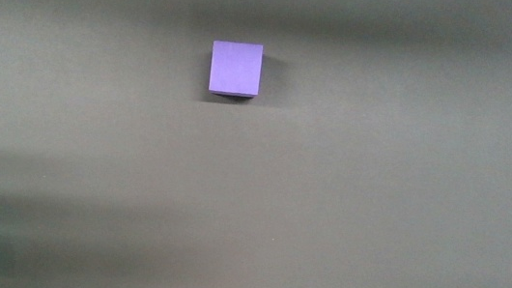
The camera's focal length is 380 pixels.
Query: What does the purple block located at (238, 61) measure across in centimeters?
Result: Roughly 5.9cm.
Query: Along the viewing direction, how far away is the purple block located at (238, 61) in centimeters?
Result: Roughly 45.8cm.
